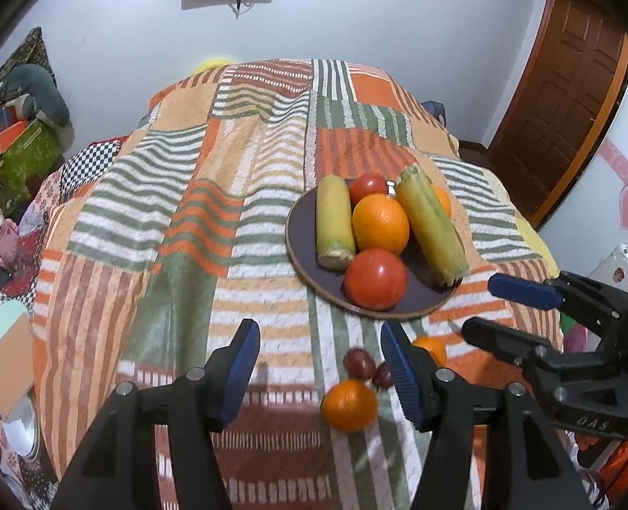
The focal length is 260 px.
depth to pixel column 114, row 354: 168 millimeters
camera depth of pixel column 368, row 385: 172 millimeters
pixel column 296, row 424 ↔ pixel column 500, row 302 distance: 243 millimeters
